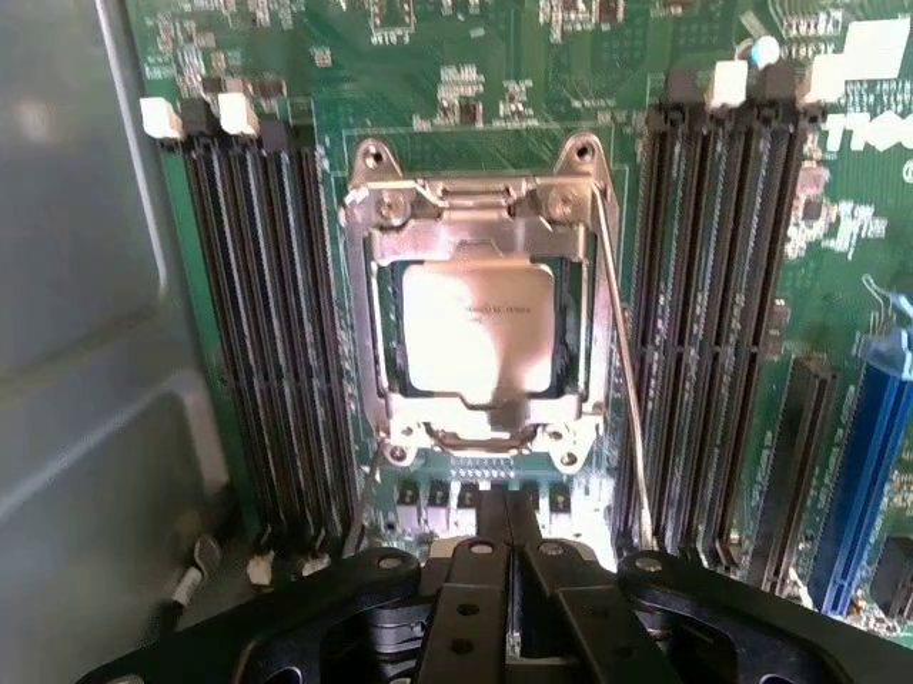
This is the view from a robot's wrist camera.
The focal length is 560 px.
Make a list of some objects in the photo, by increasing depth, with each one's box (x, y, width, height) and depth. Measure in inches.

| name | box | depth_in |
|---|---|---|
| black RAM slot | [708, 118, 99, 448] | 5.4 |
| black RAM slot | [613, 108, 60, 448] | 5.5 |
| green motherboard | [127, 0, 786, 647] | 5.6 |
| black RAM slot | [184, 142, 100, 387] | 6.0 |
| blue expansion slot | [809, 328, 104, 288] | 6.0 |
| black RAM slot | [746, 358, 90, 235] | 6.1 |
| metal CPU socket bracket | [340, 131, 279, 344] | 6.2 |
| black RAM slot | [218, 150, 97, 393] | 6.2 |
| black RAM slot | [638, 120, 57, 423] | 6.5 |
| black RAM slot | [652, 130, 61, 419] | 6.6 |
| black RAM slot | [295, 154, 62, 376] | 7.4 |

